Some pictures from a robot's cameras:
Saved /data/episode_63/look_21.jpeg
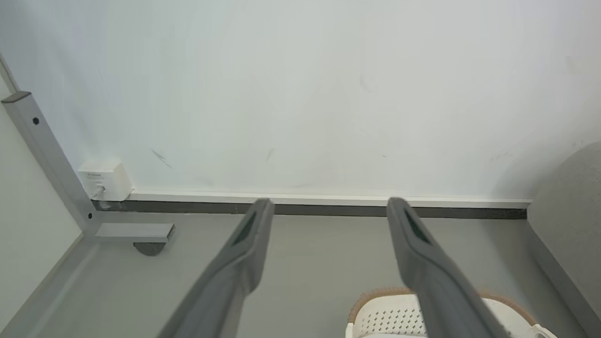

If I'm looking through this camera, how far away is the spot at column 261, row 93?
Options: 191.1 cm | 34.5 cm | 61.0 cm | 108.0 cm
61.0 cm
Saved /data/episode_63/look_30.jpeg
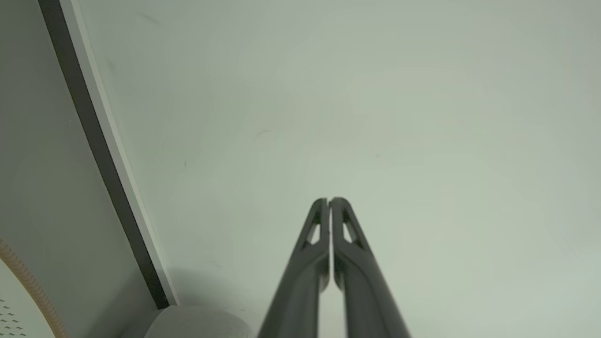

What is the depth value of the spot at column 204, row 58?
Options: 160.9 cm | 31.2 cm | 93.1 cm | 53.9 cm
53.9 cm
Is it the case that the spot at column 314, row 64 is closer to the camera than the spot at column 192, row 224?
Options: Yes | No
Yes
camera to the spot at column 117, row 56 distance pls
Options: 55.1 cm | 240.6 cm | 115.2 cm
55.1 cm
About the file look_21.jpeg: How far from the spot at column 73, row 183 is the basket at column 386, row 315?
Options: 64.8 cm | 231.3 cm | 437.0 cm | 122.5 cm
64.8 cm
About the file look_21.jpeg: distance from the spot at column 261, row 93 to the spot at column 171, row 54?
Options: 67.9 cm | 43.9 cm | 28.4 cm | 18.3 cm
18.3 cm
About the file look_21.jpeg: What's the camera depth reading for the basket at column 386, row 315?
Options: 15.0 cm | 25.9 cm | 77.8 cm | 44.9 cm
44.9 cm
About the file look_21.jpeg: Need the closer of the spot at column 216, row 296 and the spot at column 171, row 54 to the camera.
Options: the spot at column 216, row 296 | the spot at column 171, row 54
the spot at column 216, row 296
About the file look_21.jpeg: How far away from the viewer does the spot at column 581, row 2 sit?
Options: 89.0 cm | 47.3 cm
47.3 cm
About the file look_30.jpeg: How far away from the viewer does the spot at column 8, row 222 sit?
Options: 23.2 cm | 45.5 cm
45.5 cm
